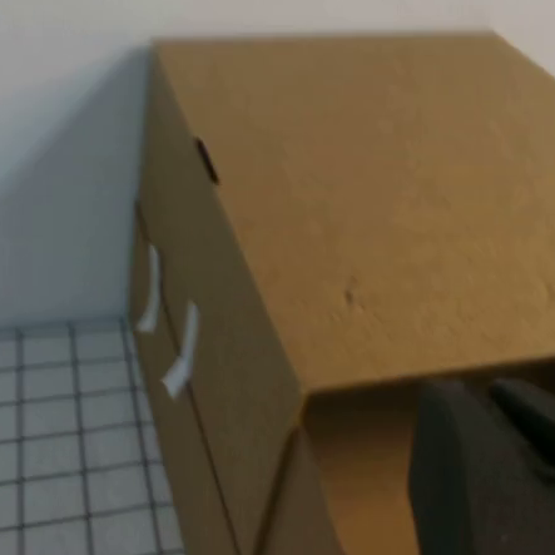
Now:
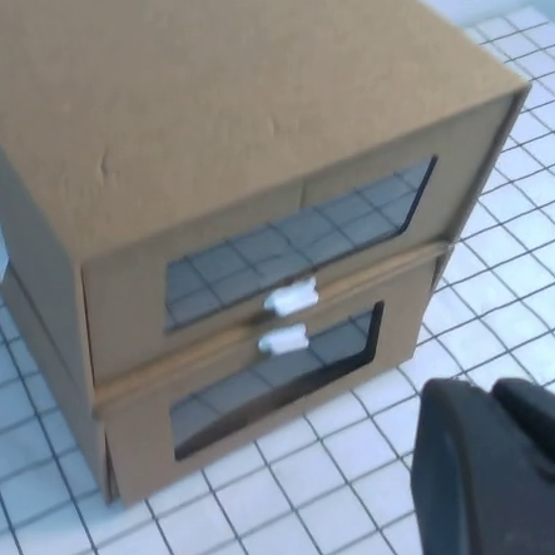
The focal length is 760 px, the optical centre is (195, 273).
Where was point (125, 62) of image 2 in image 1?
[381, 196]
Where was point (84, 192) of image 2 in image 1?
[323, 314]
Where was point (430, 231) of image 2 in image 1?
out of view
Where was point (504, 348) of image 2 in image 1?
out of view
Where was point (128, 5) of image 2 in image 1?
[388, 145]
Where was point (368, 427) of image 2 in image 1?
out of view
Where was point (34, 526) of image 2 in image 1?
out of view
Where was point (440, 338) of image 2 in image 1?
out of view
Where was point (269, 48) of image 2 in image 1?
[543, 215]
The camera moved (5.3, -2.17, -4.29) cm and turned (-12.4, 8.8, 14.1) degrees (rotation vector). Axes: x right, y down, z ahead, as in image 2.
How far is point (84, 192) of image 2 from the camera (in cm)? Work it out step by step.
Match in image 1: (323, 314)
Lens distortion: small
Corrected for the turn = (323, 314) rotated by (12.4, -8.8, -14.1) degrees = (193, 132)
Shift in x = 193 - 84 = 109 px
Pixels from centre = 193 - 195 = -2 px
Depth = (focal length * move right - pixels from centre * move ahead) / shift = (760 * 5.3 - (-2) * (-4.29)) / 109 = (4028 - 8.58) / 109 = 4019.42 / 109 = 36.9 cm
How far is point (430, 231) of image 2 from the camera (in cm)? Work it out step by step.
Match in image 1: out of view, so can't triangulate
Depth by eye ~ 51.5 cm
